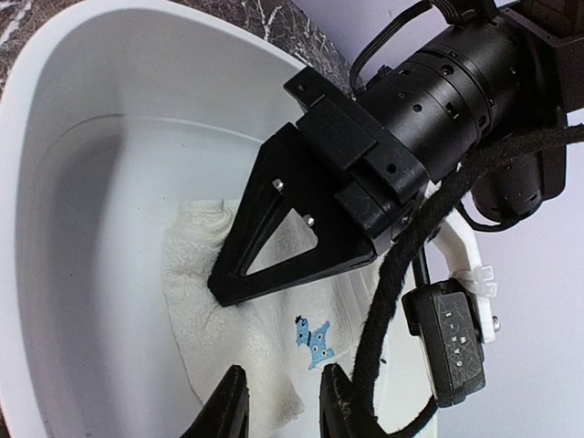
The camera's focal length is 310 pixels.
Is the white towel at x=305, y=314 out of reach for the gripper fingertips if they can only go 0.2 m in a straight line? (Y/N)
N
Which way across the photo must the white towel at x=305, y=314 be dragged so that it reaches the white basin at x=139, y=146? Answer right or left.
left
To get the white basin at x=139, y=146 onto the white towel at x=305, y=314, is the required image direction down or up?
down
